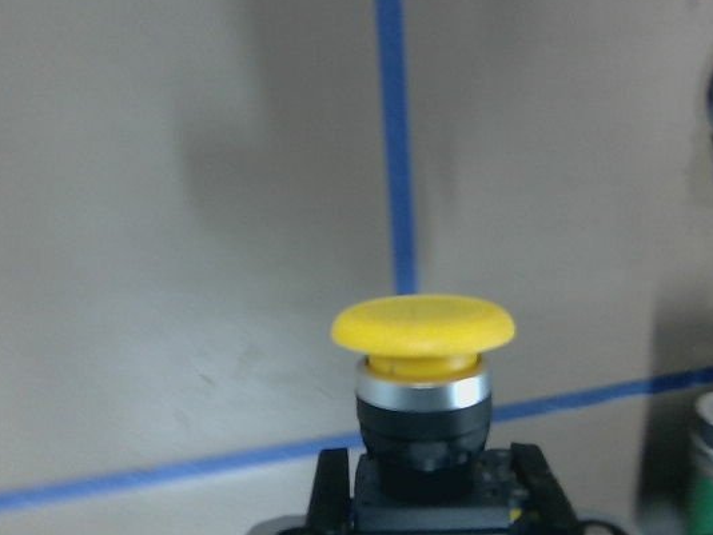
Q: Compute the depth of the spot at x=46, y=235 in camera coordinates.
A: Roughly 9.2 inches.
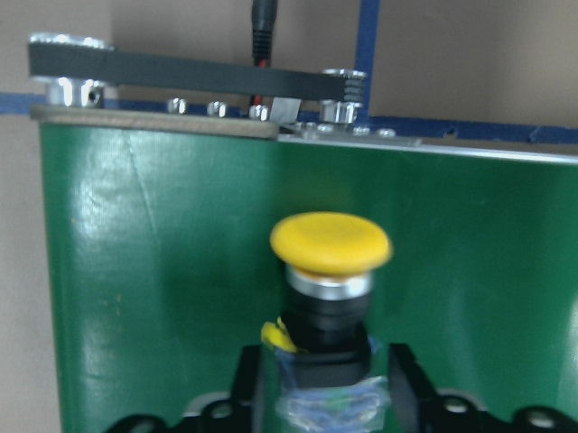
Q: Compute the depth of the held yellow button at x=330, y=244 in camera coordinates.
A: Roughly 5.1 inches.
